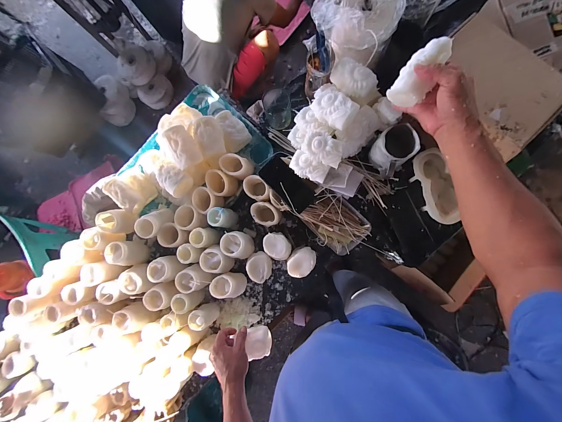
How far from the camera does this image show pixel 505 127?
463 millimetres

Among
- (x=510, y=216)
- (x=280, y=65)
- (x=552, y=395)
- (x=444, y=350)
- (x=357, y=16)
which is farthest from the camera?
(x=280, y=65)

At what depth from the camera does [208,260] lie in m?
0.62

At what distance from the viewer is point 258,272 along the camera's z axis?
24.07 inches

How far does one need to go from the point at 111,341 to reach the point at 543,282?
88.9cm

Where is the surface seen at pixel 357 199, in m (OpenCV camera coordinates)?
(0.202, -0.030, 0.635)

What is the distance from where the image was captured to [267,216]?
72.3 cm

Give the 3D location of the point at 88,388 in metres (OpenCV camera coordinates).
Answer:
(-0.523, 0.482, 0.653)

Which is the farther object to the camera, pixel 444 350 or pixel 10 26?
pixel 10 26

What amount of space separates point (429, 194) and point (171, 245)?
68.1 cm

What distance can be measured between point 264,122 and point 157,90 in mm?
1104

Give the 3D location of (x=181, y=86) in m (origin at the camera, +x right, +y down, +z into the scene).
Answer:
(-0.650, -0.811, 1.559)

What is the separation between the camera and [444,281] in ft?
3.85

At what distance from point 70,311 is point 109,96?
1285 mm

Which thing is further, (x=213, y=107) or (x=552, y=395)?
(x=213, y=107)

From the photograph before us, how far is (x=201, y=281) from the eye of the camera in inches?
24.69

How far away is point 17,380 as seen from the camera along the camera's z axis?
2.239 ft

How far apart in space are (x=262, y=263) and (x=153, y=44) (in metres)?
1.58

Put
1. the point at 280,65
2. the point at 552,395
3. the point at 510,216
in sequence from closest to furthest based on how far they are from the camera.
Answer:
1. the point at 552,395
2. the point at 510,216
3. the point at 280,65

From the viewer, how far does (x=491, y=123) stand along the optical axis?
0.47m

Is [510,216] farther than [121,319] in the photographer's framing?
No

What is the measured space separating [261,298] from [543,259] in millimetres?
587

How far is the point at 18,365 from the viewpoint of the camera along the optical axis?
0.67 m
